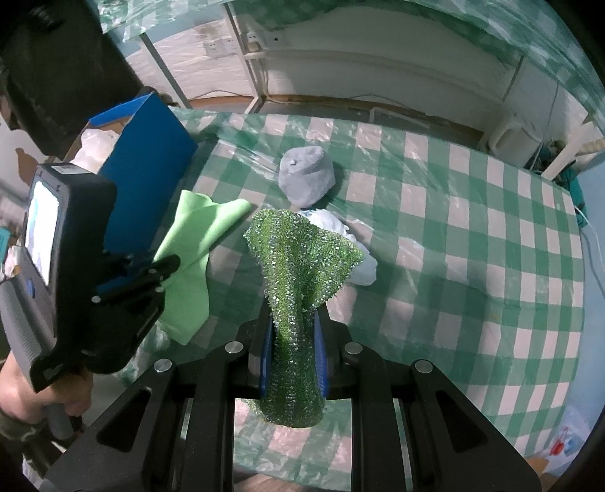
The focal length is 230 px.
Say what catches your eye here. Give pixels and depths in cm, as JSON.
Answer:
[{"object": "glittery green scouring cloth", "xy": [303, 273], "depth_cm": 10.4}]

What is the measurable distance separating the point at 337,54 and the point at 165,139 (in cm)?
64.2

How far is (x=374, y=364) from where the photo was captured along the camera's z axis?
6.6cm

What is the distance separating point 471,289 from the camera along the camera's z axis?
18.7 centimetres

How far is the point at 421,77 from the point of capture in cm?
50.5

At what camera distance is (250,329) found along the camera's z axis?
9.2 cm

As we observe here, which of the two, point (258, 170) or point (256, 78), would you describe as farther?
point (256, 78)

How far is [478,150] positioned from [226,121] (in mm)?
842

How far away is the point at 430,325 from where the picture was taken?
18.6 centimetres

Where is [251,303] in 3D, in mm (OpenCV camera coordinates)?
(-40, 56, 215)

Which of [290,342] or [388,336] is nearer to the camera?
[290,342]

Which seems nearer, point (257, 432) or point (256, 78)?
point (257, 432)

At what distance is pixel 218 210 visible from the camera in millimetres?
233

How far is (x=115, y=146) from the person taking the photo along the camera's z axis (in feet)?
0.538

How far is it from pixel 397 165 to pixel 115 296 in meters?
0.288

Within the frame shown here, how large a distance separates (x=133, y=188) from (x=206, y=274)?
12.5cm

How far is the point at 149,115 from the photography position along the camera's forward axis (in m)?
0.190

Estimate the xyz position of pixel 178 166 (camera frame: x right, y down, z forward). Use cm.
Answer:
(-14.6, -10.0, 25.9)
